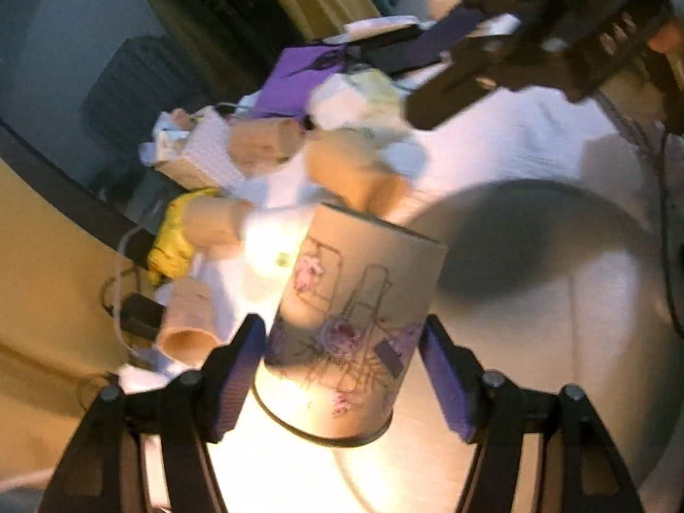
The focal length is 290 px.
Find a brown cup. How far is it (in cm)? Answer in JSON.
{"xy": [342, 160], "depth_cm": 25.5}
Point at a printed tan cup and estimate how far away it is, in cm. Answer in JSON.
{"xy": [345, 333], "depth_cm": 9.4}
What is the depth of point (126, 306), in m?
0.282
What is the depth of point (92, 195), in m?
0.324
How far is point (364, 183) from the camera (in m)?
0.241
